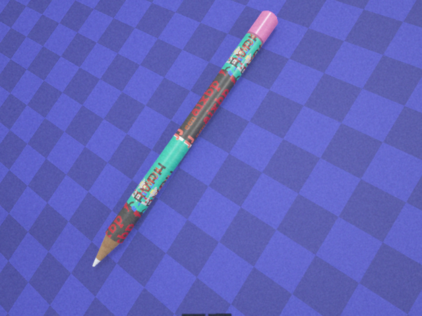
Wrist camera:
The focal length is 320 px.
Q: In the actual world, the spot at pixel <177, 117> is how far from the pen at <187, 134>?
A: 0.017 meters
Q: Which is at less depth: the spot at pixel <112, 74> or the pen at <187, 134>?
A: the pen at <187, 134>
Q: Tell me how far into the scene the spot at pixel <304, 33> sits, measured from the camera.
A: 0.143 meters
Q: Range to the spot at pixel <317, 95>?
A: 0.134 meters
